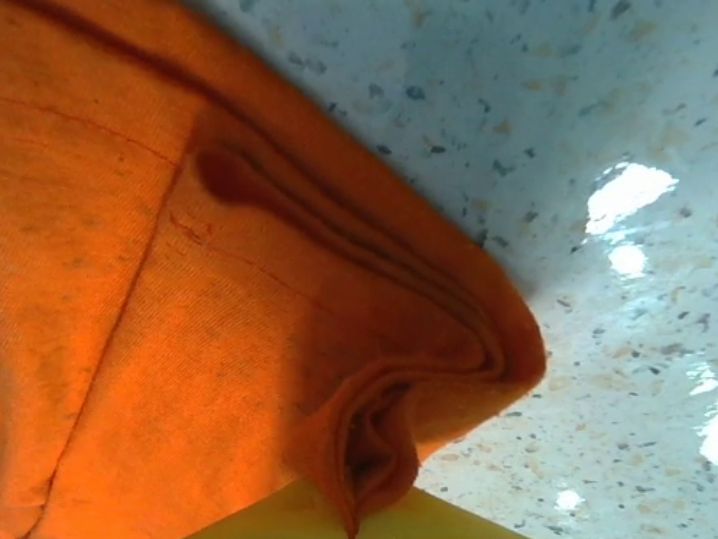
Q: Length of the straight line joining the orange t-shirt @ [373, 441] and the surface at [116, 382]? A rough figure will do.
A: Approximately 7cm.
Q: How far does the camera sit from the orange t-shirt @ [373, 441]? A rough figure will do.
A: The camera is 9cm from the orange t-shirt @ [373, 441].
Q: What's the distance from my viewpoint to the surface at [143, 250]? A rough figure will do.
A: It's 10cm away.
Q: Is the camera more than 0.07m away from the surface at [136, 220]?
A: yes
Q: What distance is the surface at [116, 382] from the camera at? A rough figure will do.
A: That's 13cm.
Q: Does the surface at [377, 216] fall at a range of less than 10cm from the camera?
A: yes
